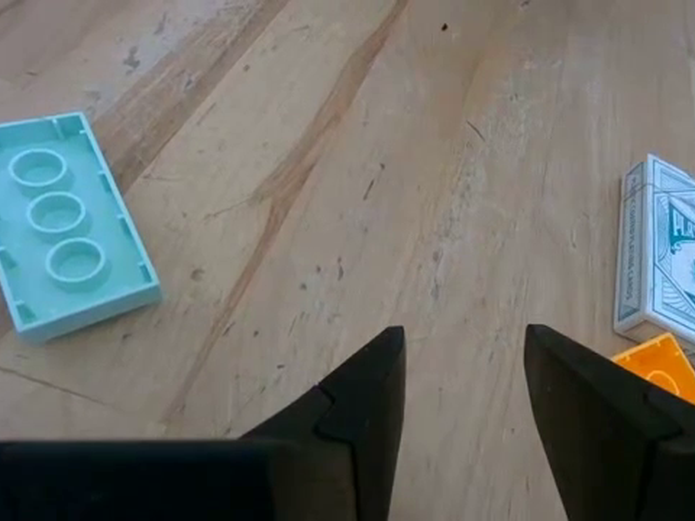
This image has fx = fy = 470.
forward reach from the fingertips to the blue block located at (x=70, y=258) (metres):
0.019
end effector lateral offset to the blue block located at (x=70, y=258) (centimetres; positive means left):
+10.2
